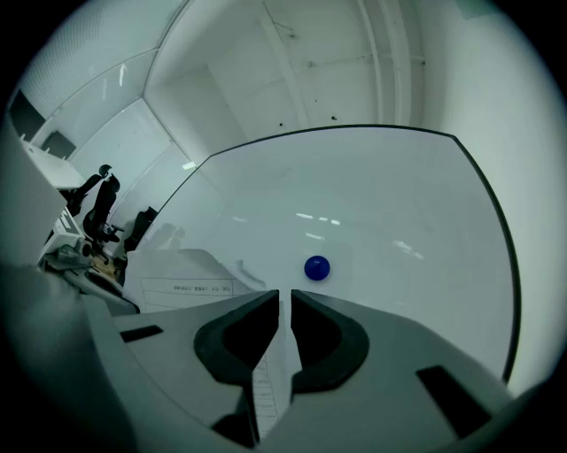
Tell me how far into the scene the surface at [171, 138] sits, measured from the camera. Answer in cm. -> ~183 cm
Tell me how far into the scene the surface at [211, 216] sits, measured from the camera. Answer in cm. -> ~22 cm
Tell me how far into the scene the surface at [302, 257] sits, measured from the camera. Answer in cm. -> ~12 cm
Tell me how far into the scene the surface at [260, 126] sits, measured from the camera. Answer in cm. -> ~251 cm
